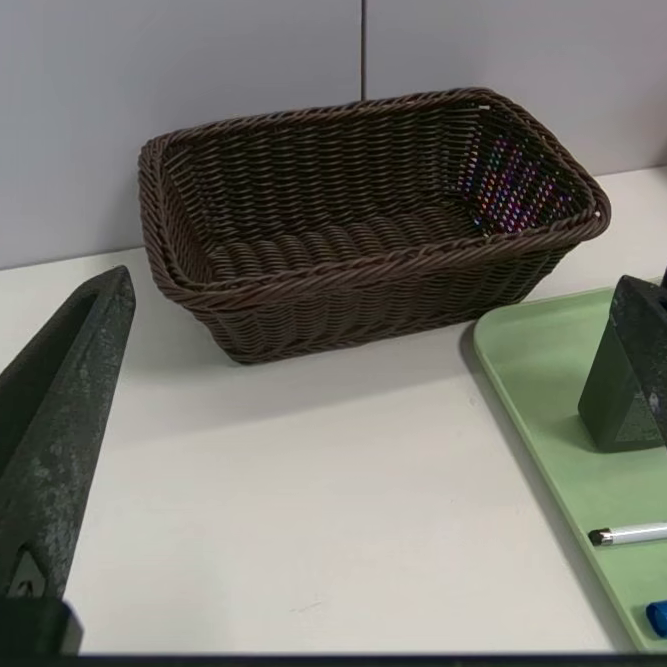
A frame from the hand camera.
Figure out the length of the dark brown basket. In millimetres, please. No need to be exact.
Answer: 294 millimeters.
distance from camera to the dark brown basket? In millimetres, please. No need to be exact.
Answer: 563 millimeters.
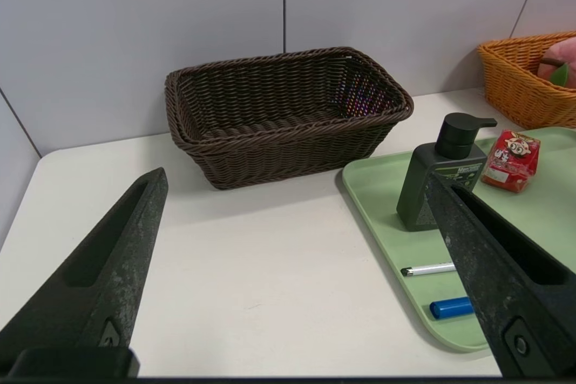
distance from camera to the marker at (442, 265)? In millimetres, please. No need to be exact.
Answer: 355 millimeters.
